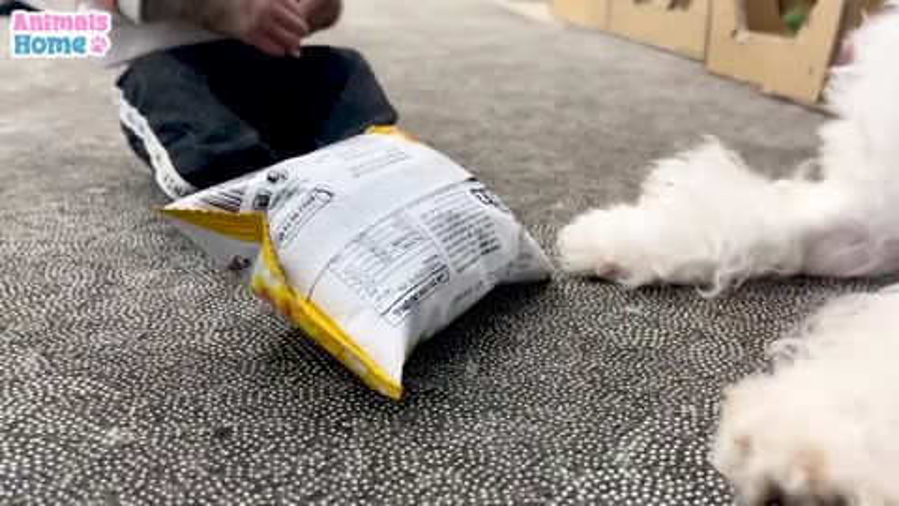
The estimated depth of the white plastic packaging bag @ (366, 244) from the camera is 24.4 inches.
